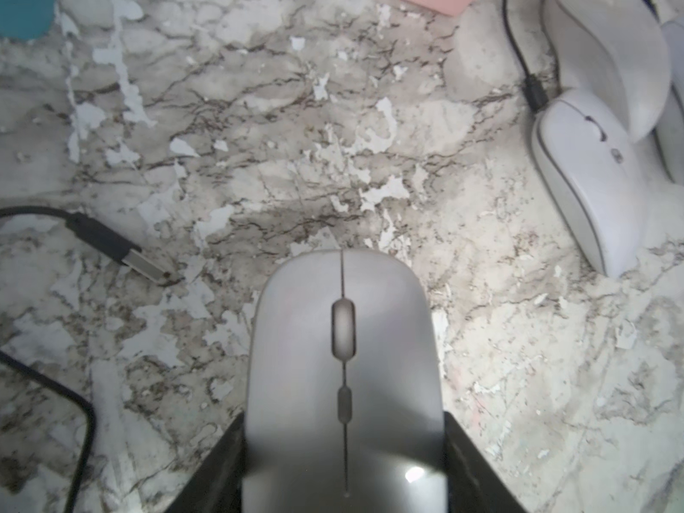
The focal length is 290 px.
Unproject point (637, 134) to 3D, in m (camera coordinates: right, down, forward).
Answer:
(0.183, -0.071, 0.183)

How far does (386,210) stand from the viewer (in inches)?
5.54

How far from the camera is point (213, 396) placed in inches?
4.36

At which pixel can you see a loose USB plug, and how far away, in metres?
[144,261], 0.095 metres

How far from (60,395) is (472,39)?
0.238 meters

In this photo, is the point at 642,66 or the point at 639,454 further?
the point at 639,454

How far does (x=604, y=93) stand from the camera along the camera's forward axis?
6.81 inches

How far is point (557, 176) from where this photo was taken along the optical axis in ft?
0.536

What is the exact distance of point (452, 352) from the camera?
152mm

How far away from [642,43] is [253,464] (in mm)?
273

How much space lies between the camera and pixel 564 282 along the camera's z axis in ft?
0.603

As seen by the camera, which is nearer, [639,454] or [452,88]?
[452,88]

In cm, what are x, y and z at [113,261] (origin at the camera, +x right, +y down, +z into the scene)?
(-8.1, 0.2, 10.1)

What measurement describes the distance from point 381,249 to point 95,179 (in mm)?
115

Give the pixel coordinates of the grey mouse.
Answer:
[343, 355]

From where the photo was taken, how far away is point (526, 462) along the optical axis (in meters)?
0.169

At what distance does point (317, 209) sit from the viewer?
5.04 inches

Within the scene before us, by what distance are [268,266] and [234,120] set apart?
0.188ft

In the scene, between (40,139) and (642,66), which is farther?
(642,66)
